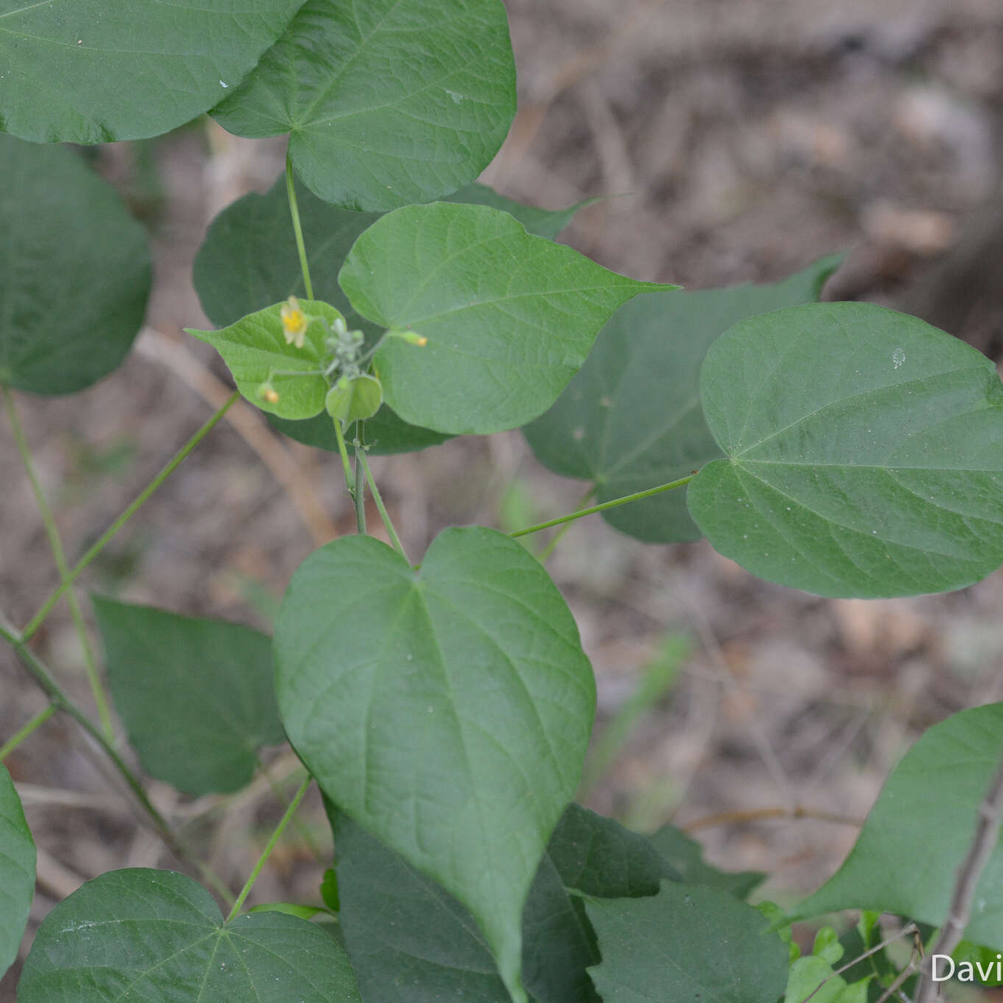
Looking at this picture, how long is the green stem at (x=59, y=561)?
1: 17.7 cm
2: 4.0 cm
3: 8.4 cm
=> 3
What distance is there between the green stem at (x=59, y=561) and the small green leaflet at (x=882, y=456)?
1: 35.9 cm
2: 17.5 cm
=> 2
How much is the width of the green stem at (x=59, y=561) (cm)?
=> 0.2 cm
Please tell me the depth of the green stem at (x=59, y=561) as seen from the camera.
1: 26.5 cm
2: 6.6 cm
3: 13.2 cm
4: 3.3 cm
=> 1
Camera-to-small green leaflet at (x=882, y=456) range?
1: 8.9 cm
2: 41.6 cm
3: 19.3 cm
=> 3
